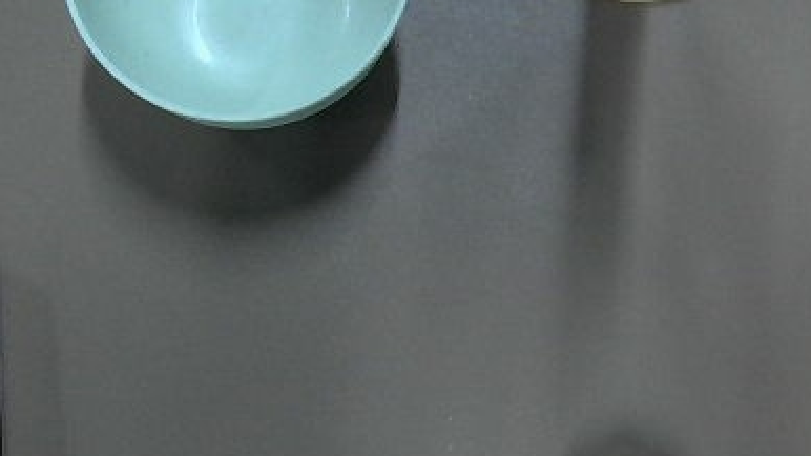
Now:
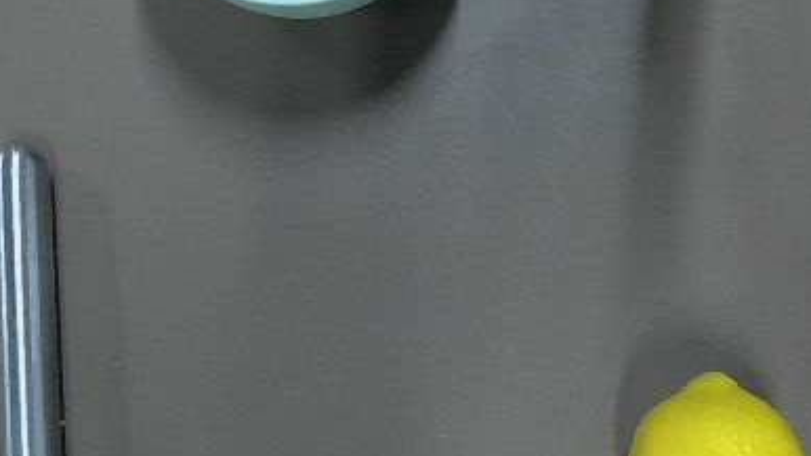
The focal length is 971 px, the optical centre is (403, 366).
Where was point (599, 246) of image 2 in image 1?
[534, 348]
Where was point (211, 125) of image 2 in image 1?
[154, 227]
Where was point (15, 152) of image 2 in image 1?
out of view
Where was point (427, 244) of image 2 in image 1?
[368, 345]
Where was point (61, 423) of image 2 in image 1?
out of view
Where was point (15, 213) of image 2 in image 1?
out of view
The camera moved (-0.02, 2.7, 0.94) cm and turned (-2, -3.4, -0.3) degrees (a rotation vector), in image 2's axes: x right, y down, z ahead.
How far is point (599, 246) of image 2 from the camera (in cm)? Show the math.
In image 1: (534, 348)
Lens distortion: small
Corrected for the turn = (534, 348) rotated by (2, 3.4, 0.3) degrees = (594, 315)
Parallax in y = 315 − 246 = 69 px
Pixels from centre = 315 − 366 = -51 px
Depth = (focal length × move down − pixels from centre × move ahead) ÷ parallax = (971 × 2.7 − (-51) × 0.94) ÷ 69 = (2621.7 − (-47.94)) ÷ 69 = 2669.64 ÷ 69 = 38.7 cm
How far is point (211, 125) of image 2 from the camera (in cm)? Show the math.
In image 1: (154, 227)
Lens distortion: small
Corrected for the turn = (154, 227) rotated by (2, 3.4, 0.3) degrees = (214, 193)
Parallax in y = 193 − 125 = 68 px
Pixels from centre = 193 − 366 = -173 px
Depth = (focal length × move down − pixels from centre × move ahead) ÷ parallax = (971 × 2.7 − (-173) × 0.94) ÷ 68 = (2621.7 − (-162.62)) ÷ 68 = 2784.32 ÷ 68 = 40.9 cm
